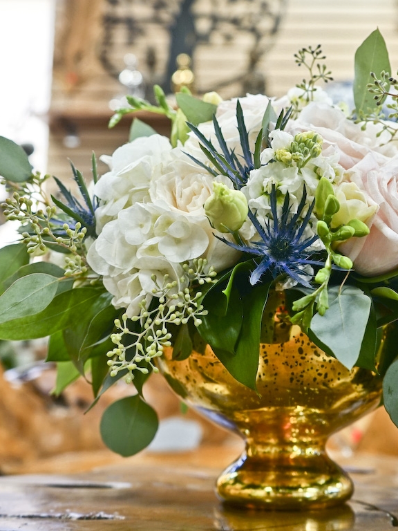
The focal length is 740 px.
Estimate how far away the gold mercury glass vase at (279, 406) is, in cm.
76.3
